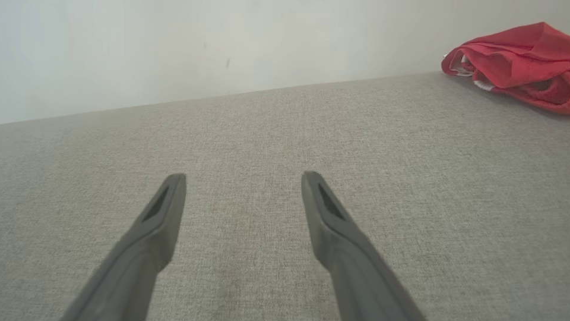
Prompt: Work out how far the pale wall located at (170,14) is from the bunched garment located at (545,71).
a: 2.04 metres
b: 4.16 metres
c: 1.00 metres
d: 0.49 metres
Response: d

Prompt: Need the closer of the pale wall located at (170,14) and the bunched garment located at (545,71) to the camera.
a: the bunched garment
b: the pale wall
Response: a

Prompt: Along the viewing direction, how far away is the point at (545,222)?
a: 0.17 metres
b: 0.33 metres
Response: a

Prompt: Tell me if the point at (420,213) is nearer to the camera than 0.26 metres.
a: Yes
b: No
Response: a

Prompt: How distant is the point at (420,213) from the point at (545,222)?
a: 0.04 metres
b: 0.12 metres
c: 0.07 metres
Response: c

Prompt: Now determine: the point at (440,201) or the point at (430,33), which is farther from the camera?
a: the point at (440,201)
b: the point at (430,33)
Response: b

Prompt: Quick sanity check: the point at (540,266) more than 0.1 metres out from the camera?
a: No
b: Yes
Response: b

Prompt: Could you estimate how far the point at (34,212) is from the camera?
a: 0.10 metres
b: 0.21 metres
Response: b

